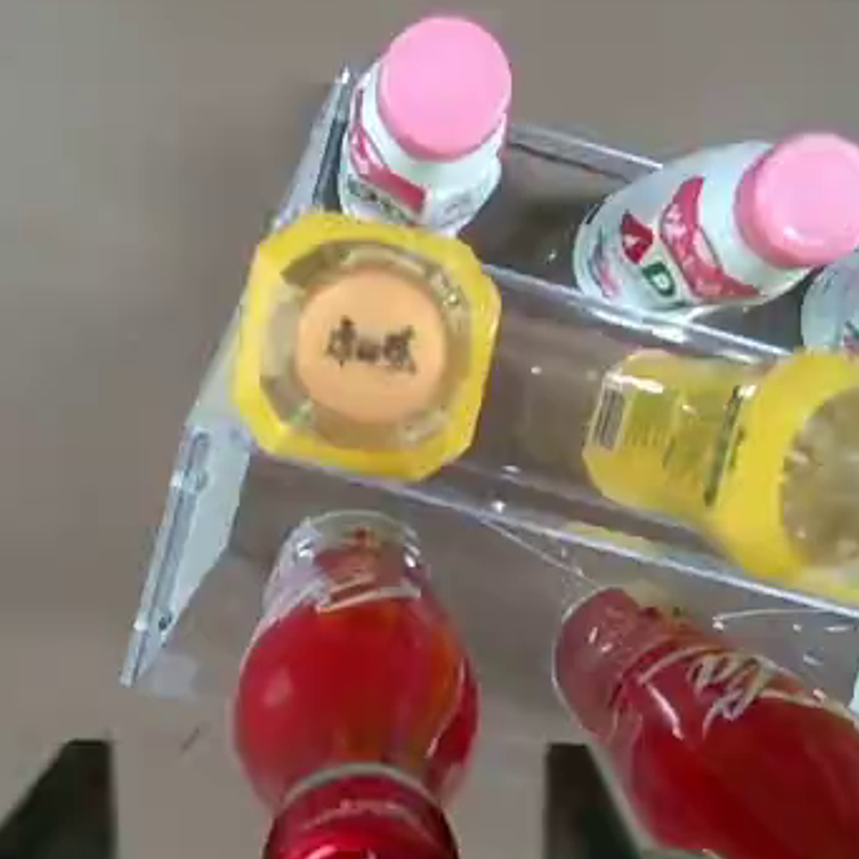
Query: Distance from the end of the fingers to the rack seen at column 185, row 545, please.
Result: Approximately 14 cm.
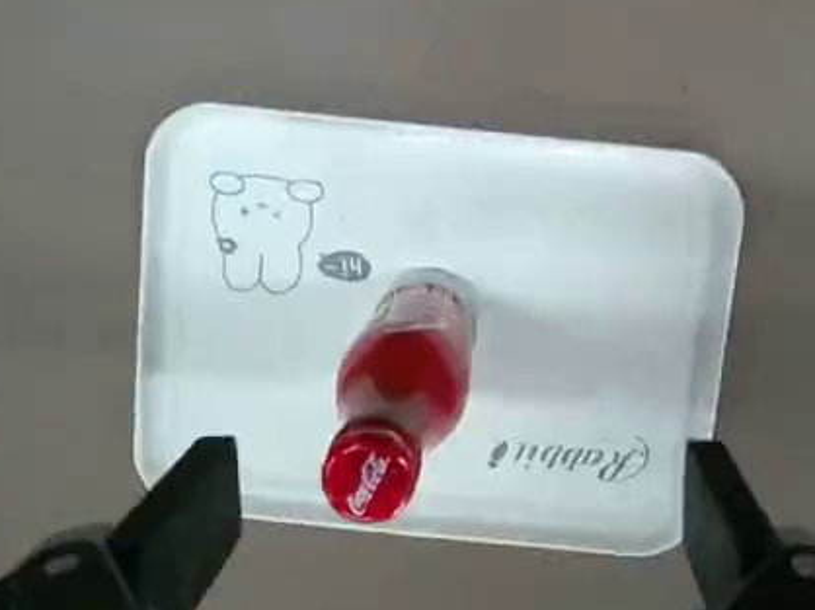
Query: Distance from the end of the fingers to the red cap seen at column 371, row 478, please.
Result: Approximately 8 cm.
